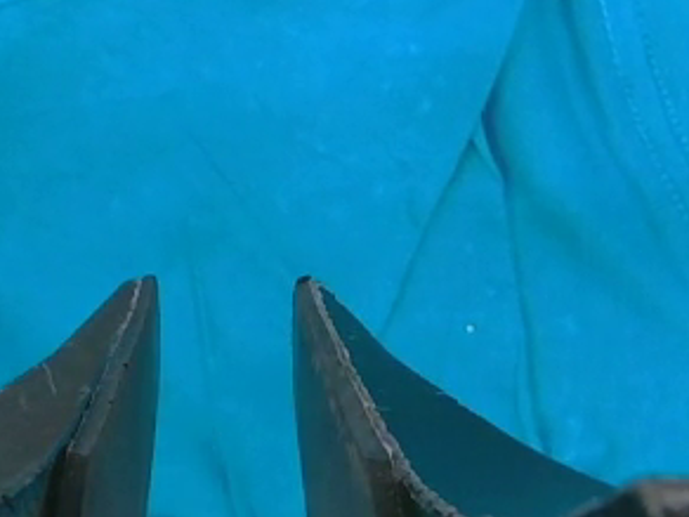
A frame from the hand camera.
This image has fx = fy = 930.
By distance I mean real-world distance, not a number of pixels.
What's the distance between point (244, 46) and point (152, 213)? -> 4.8 cm or so.
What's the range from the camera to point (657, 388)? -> It's about 23.0 cm away.
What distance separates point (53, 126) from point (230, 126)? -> It comes to 4.5 cm.
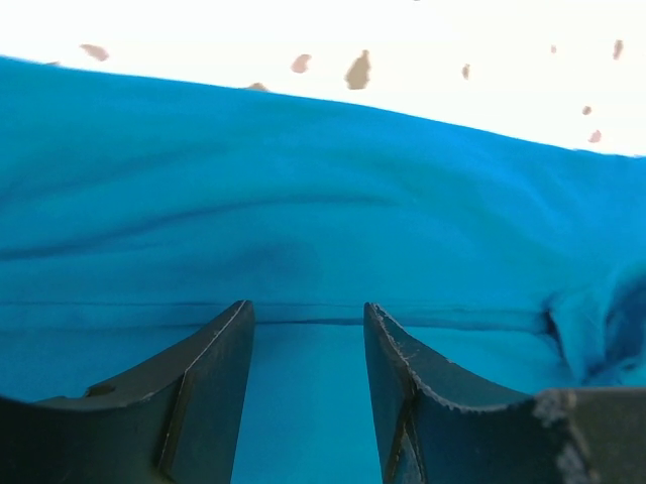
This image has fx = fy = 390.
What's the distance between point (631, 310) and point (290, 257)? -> 26.2 cm or so.
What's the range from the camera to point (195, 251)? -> It's about 16.8 cm away.
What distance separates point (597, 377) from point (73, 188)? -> It comes to 32.0 cm.
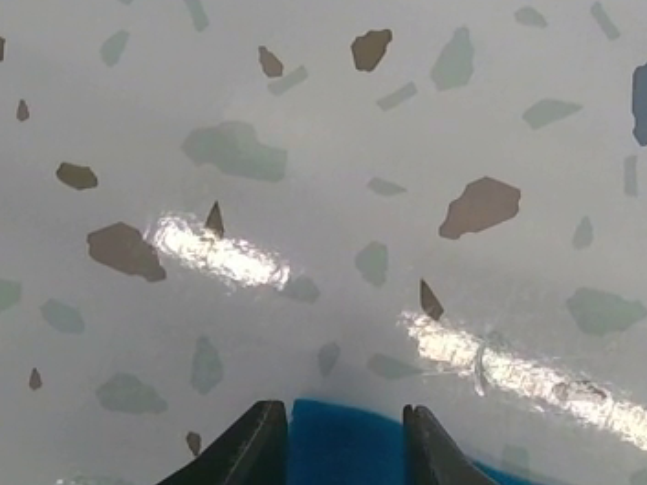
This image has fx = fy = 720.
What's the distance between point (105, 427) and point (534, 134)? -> 13.1 cm or so.
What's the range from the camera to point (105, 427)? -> It's about 17.9 cm away.
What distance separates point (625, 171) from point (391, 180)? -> It comes to 6.1 cm.
